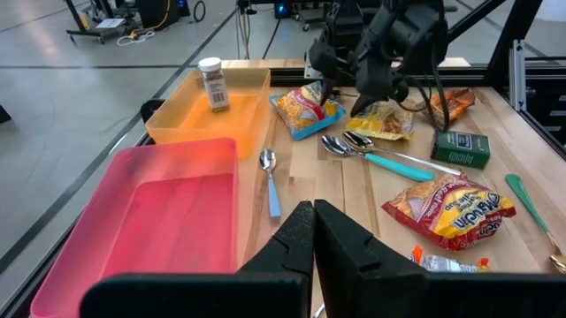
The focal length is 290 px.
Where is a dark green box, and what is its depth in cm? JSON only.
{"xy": [461, 148], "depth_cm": 45.7}
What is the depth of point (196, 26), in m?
4.356
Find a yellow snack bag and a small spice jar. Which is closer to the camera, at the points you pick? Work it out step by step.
Yellow snack bag: at (382, 122), depth ≈ 52.1 cm
Small spice jar: at (209, 64), depth ≈ 58.4 cm
Depths: 52.1 < 58.4
Answer: yellow snack bag
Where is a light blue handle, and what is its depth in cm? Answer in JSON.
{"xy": [411, 172], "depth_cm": 44.8}
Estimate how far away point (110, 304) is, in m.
0.036
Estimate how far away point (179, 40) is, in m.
3.944
